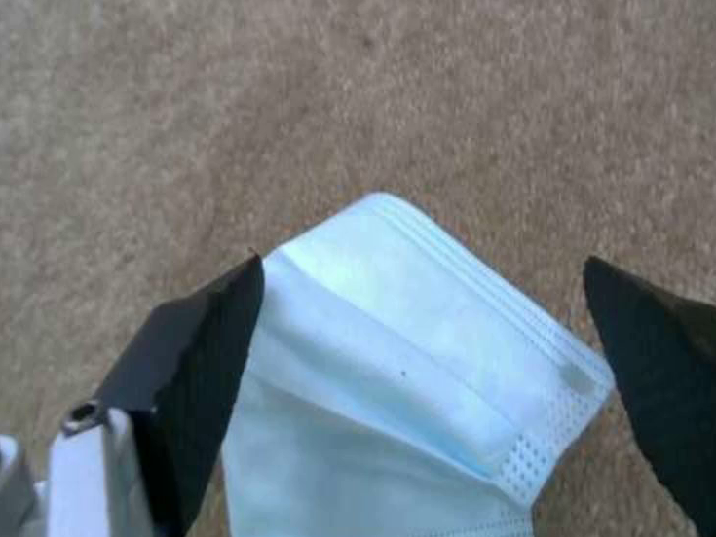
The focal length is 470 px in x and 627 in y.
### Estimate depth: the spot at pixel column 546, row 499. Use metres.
0.133 metres.

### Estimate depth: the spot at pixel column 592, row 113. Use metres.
0.172 metres.

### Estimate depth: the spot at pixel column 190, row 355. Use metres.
0.096 metres.

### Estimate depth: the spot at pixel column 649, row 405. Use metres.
0.102 metres.

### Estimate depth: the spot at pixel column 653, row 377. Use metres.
0.100 metres.

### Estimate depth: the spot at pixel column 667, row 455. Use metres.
0.095 metres.

